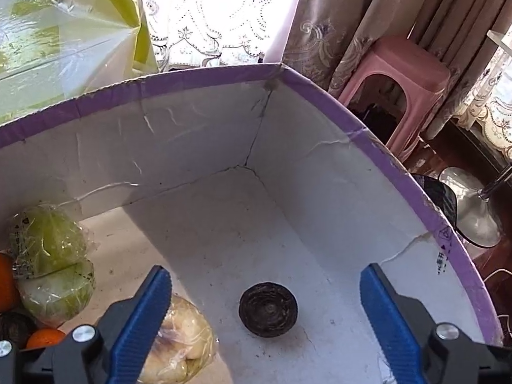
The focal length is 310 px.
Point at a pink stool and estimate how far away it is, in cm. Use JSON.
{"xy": [410, 59], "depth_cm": 88.3}
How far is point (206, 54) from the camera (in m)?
1.010
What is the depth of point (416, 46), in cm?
97.1
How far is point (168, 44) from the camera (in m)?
0.920
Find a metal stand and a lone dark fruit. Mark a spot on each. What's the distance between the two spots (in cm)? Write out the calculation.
Metal stand: at (471, 207), depth ≈ 119.0 cm
Lone dark fruit: at (268, 309), depth ≈ 19.9 cm
Difference across the image ≈ 92.1 cm
Depth difference = 119.0 − 19.9 = 99.1 cm
Straight-line distance = √(difference across the image² + depth difference²) = √(92.1² + 99.1²) = 135.3 cm
